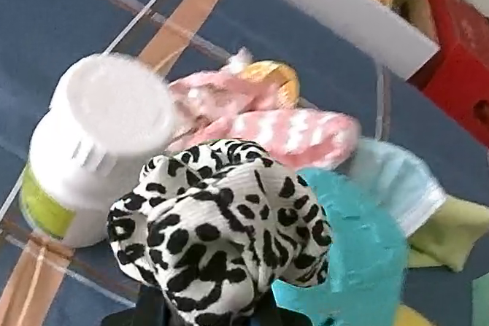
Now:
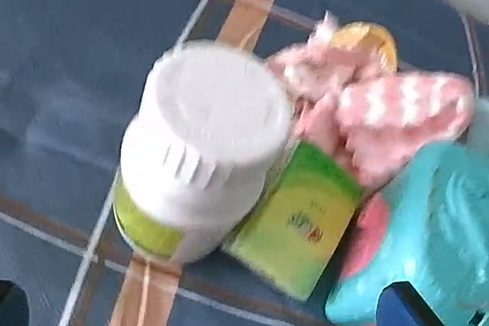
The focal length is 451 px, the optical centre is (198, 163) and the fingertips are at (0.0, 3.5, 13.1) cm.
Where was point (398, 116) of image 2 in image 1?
[283, 142]
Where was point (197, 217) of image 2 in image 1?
[86, 199]
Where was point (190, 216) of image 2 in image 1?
[80, 198]
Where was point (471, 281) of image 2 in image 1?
[325, 289]
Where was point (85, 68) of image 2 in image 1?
[17, 64]
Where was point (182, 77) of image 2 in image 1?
[92, 78]
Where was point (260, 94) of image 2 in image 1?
[155, 102]
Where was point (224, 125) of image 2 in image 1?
[118, 122]
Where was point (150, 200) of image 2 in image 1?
[50, 182]
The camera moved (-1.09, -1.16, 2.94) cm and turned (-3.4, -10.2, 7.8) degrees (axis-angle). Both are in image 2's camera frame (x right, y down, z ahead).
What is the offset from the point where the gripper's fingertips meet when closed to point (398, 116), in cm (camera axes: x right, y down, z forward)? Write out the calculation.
Match in image 1: (283, 142)
Lens distortion: too large to triangulate
Depth by eye: about 20.2 cm
Right of the camera: about 9.7 cm
Down from the camera: about -2.3 cm
From the fingertips = (right, down, depth) - fingertips = (9.7, -2.3, 20.2) - (0.0, 3.5, 13.1) = (9.7, -5.8, 7.1) cm
If I closed now, would that point be between the fingertips? no
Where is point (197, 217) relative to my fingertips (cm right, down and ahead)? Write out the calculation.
Match in image 1: (86, 199)
Lens distortion: small
With the camera's turn undone = (86, 199) rotated by (3.4, 10.2, -7.8) degrees = (172, 181)
Shift in y = 181 - 217 = -36 px
Pixels from centre = 181 - 163 = 18 px
Depth = (focal length * move down - pixels from centre * move ahead) / shift = (451 * (-1.16) - 18 * 2.94) / (-36) = (-523.16 - 52.92) / (-36) = -576.08 / (-36) = 16.0 cm
Right of the camera = (x - centre x) * depth / focal length = (197 - 198) * 16.0 / 451 = 0.0 cm
Down from the camera = (y - centre y) * depth / focal length = (217 - 163) * 16.0 / 451 = 1.9 cm
From the fingertips = (right, down, depth) - fingertips = (0.0, 1.9, 16.0) - (0.0, 3.5, 13.1) = (0.0, -1.6, 2.9) cm
If I closed now, would that point be between the fingertips? no
